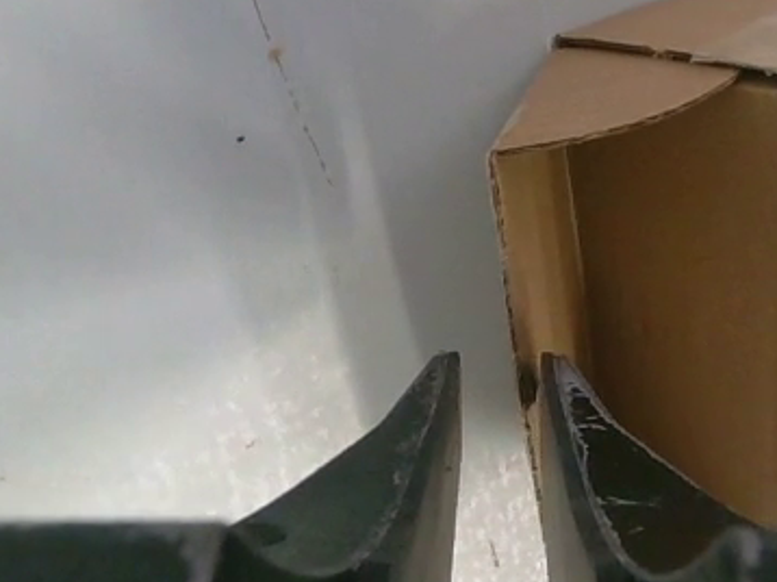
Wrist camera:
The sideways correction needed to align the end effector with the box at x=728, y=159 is 4 centimeters to the right.
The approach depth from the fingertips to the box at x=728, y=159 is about 3 centimeters.
